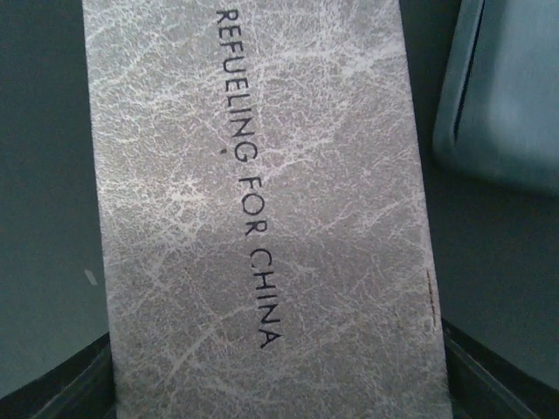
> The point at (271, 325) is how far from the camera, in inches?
Approximately 2.8in
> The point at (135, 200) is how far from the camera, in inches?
Approximately 2.8in
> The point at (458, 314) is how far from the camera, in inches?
Approximately 4.7in
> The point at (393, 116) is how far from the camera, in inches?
Approximately 2.9in
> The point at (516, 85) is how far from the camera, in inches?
Approximately 3.6in
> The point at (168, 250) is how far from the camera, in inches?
Approximately 2.8in
